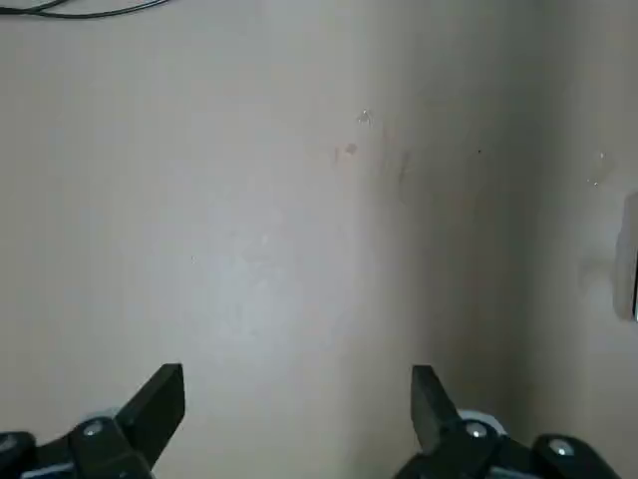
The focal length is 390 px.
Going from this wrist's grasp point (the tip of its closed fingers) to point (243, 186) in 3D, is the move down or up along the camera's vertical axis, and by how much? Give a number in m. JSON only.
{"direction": "up", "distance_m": 0.141}

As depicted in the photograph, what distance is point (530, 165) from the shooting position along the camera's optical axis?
57.8 centimetres

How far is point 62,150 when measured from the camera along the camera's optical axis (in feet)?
1.927

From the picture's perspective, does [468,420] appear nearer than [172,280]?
Yes

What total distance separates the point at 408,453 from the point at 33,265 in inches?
27.24

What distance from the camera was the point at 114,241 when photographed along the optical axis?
60.9 cm

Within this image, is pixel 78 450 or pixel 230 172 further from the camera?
pixel 230 172

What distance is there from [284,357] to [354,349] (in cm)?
11.5

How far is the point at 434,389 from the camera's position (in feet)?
0.388

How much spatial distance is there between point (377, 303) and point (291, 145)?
0.280 m

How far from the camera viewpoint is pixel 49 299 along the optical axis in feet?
2.050

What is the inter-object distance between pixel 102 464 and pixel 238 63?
58.1cm

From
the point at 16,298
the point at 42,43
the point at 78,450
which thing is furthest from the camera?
the point at 16,298

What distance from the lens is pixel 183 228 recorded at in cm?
60.3

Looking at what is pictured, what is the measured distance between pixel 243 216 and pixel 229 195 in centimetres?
3.8

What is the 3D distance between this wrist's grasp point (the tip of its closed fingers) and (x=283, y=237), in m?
0.454

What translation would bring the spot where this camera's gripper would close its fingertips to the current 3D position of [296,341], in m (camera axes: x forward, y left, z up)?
(0.472, 0.031, -0.106)

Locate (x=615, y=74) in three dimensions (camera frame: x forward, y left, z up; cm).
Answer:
(55.5, -42.6, 24.7)

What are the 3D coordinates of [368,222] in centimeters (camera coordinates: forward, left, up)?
(59.6, -7.3, 3.5)

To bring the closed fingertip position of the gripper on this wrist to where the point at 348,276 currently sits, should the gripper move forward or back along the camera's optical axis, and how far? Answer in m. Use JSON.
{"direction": "forward", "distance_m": 0.454}

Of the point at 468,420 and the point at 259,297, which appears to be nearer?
the point at 468,420

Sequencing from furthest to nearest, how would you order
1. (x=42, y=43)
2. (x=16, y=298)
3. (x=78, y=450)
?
1. (x=16, y=298)
2. (x=42, y=43)
3. (x=78, y=450)

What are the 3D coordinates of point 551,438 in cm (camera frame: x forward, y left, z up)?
(9.3, -5.6, -4.7)

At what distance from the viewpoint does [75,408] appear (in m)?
0.655

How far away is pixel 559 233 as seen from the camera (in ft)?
1.944

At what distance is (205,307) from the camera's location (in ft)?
2.043

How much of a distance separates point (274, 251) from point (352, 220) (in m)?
0.131
